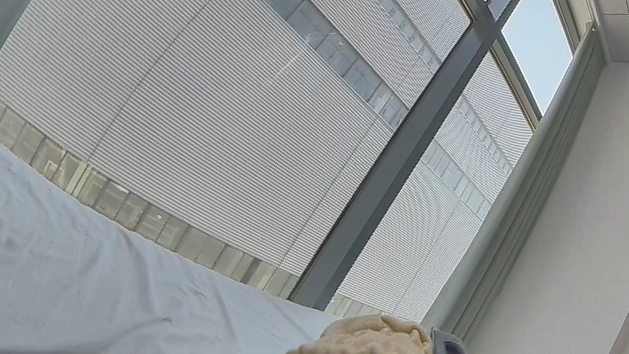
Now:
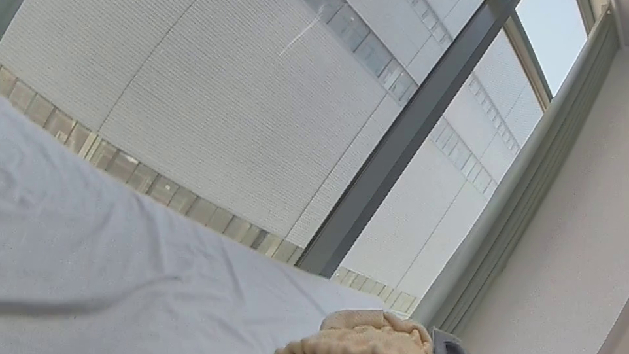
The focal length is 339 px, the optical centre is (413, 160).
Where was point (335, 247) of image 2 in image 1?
[329, 277]
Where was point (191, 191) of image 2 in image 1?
[183, 220]
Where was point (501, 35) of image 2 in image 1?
[488, 57]
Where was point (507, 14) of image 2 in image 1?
[493, 37]
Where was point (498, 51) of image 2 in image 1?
[486, 73]
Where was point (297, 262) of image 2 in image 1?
[291, 295]
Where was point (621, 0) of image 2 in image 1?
[605, 18]
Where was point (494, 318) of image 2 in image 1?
[493, 341]
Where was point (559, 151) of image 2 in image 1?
[551, 169]
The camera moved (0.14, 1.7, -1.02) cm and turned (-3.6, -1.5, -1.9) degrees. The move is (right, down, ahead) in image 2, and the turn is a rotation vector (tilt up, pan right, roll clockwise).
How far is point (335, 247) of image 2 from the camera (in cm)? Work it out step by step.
Match in image 1: (329, 277)
Lens distortion: small
Corrected for the turn = (329, 277) rotated by (3.6, 1.5, 1.9) degrees = (336, 250)
Disparity in y = 250 - 247 = 3 px, too small to triangulate
Estimated depth: about 136.7 cm
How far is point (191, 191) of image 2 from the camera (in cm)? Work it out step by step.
Match in image 1: (183, 220)
Lens distortion: too large to triangulate
Estimated depth: about 105.9 cm
